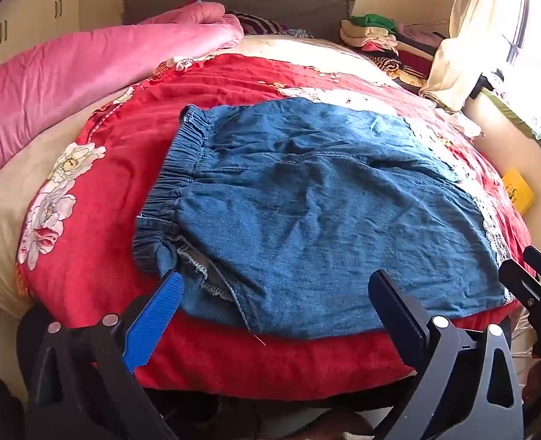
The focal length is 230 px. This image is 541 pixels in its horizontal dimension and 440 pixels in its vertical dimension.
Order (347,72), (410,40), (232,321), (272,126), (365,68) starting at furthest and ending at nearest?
1. (410,40)
2. (365,68)
3. (347,72)
4. (272,126)
5. (232,321)

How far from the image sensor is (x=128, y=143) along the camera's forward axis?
27.0 cm

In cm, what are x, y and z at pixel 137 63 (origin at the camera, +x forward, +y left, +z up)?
(42.5, 35.9, 40.8)

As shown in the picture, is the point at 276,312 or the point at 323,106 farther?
the point at 323,106

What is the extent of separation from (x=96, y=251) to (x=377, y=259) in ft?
0.855

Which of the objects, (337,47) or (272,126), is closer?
(272,126)

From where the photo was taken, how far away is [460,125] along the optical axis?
3.317ft

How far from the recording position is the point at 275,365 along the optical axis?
0.513 ft

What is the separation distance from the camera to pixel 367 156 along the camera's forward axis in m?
0.247

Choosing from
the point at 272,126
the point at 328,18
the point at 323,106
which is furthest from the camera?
the point at 328,18

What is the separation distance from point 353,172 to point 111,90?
59.1cm

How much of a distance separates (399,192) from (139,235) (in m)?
0.267

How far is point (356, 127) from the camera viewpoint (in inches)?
13.24

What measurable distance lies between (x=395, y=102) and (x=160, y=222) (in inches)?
25.19

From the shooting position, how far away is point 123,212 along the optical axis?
193 millimetres

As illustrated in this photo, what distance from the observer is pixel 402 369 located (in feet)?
0.549

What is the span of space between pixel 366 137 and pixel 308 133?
0.357ft

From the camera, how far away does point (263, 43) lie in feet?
3.036

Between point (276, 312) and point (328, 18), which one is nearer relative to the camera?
point (276, 312)

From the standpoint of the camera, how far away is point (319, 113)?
0.344 metres

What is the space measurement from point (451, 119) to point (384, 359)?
1.634 metres

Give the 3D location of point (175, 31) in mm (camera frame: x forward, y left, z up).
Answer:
(507, 314, 608)

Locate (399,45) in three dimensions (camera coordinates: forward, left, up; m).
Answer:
(1.184, -1.006, 1.346)
